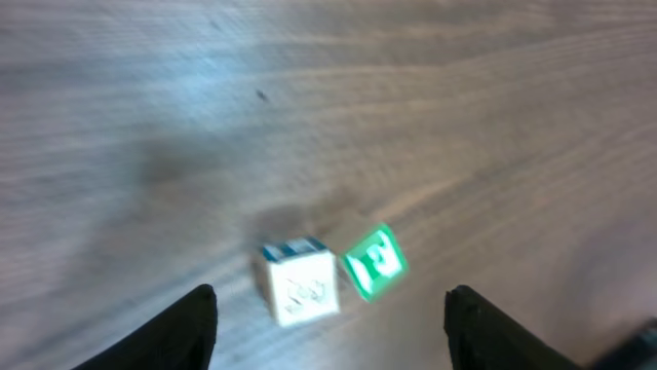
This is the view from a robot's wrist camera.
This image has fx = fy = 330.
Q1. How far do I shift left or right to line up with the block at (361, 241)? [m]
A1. 0.016 m right

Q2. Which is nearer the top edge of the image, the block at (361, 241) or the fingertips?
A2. the block at (361, 241)

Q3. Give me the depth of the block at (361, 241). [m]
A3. 0.162 m

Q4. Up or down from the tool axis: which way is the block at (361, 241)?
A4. down

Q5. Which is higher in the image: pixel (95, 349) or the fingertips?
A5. the fingertips

